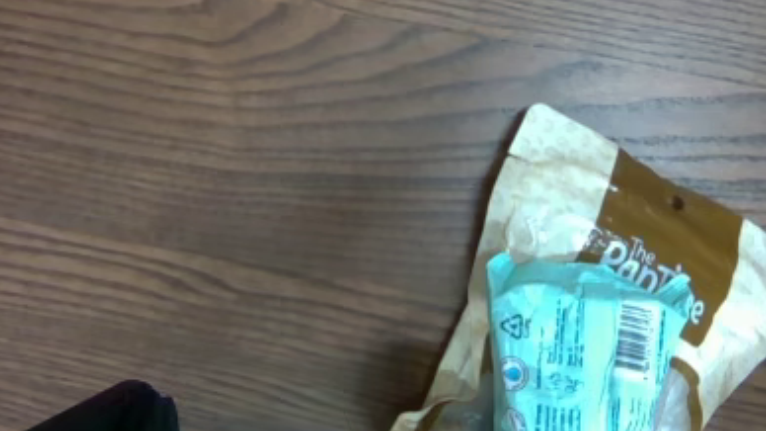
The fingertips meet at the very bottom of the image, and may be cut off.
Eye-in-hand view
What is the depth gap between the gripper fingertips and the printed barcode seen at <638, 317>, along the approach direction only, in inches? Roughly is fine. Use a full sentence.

Along the gripper's pointing direction, the printed barcode seen at <638, 317> lies ahead of the fingertips by 5 inches.

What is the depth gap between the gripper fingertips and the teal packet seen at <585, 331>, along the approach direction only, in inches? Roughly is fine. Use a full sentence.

Along the gripper's pointing direction, the teal packet seen at <585, 331> lies ahead of the fingertips by 5 inches.

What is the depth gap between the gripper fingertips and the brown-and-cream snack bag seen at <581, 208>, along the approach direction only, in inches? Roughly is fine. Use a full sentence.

Along the gripper's pointing direction, the brown-and-cream snack bag seen at <581, 208> lies ahead of the fingertips by 6 inches.

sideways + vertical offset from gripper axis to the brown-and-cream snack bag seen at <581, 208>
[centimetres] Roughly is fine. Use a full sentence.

The sideways and vertical offset from the gripper's axis to the brown-and-cream snack bag seen at <581, 208> is 4 centimetres right and 5 centimetres down.

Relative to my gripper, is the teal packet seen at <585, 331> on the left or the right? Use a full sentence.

In the photo, the teal packet seen at <585, 331> is found to the right of the gripper.

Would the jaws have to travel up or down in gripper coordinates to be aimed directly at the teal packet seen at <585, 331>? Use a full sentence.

To aim directly at the teal packet seen at <585, 331>, the end effector must shift, in its own frame, down.

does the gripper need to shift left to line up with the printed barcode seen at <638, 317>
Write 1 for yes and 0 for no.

0

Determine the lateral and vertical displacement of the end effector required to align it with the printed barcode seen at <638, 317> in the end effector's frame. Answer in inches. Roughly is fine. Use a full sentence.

In gripper coordinates, pointing the fingers straight at the printed barcode seen at <638, 317> calls for a shift of 3 inches right and 3 inches down.

